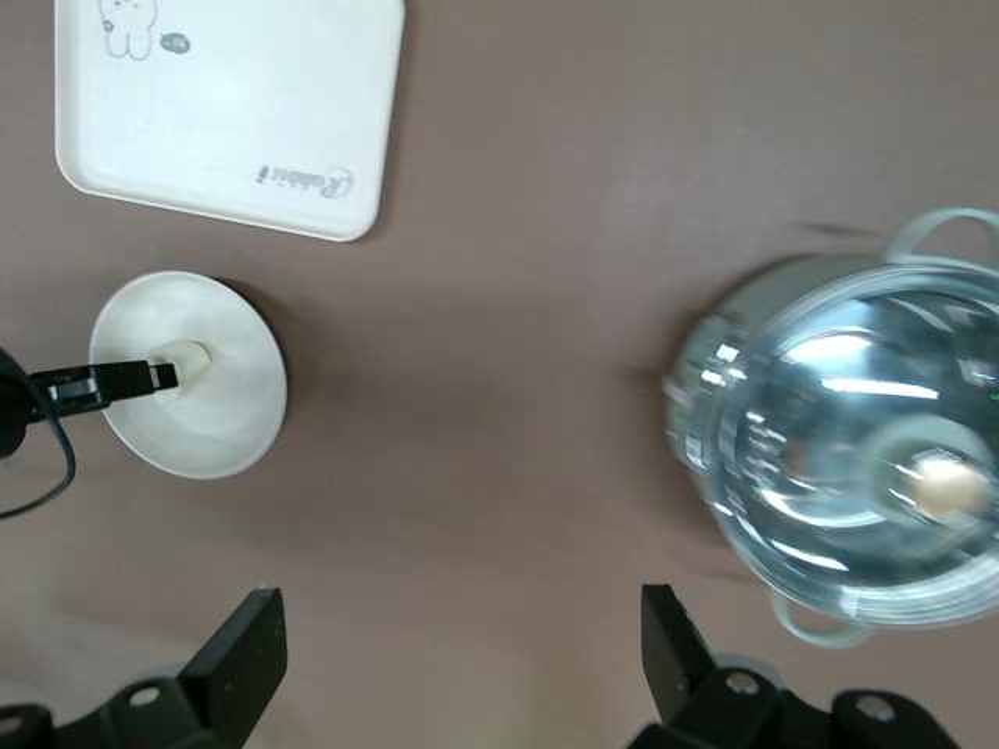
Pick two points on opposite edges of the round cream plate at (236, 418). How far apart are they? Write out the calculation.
True span ≈ 20.0 cm
Edge pixels: (163, 272), (218, 478)
Span in pixels = sqrt((218 - 163)^2 + (478 - 272)^2) = 213 px
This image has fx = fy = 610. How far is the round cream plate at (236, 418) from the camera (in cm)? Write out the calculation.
Distance from the camera = focal length * true span / span in pixels = 610 * 20.0 / 213 = 57.3 cm
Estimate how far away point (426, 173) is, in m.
0.517
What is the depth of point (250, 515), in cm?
61.5
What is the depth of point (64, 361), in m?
0.607
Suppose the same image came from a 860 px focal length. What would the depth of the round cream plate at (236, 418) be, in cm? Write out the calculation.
Distance from the camera = focal length * true span / span in pixels = 860 * 20.0 / 213 = 80.8 cm
